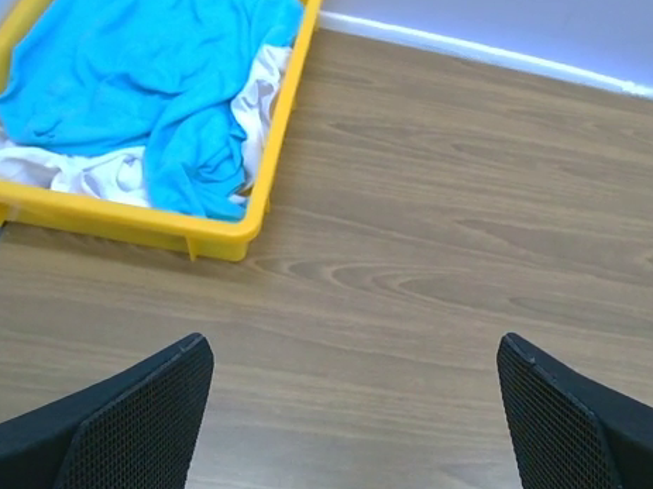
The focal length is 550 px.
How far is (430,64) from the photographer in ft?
2.028

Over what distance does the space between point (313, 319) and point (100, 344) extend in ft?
0.510

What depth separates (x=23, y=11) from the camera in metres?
0.499

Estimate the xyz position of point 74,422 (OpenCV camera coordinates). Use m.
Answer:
(-0.040, 0.028, 0.089)

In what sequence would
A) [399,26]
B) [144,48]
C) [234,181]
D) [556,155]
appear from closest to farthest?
[234,181] < [144,48] < [556,155] < [399,26]

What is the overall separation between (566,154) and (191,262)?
0.390 m

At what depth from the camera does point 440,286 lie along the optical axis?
46.0 cm

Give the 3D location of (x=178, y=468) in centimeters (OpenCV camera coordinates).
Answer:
(-3.4, 5.1, 12.6)

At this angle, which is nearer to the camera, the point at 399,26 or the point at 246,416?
the point at 246,416

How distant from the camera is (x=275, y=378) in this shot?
0.405m

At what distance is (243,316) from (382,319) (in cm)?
10.9

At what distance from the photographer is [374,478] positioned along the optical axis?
14.58 inches

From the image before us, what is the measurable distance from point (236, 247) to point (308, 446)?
0.157 m

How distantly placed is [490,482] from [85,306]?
12.73 inches

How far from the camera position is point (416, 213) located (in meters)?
0.500

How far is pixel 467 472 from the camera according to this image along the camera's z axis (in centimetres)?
37.6

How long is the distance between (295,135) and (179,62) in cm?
12.0

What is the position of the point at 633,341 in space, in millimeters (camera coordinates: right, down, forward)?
(263, 83, 446)

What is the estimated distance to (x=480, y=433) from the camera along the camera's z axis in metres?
0.393

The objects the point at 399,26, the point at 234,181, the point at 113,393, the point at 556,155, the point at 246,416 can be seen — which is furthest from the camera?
the point at 399,26

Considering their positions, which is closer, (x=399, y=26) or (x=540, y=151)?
(x=540, y=151)

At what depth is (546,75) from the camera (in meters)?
0.632

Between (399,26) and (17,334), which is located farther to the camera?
(399,26)
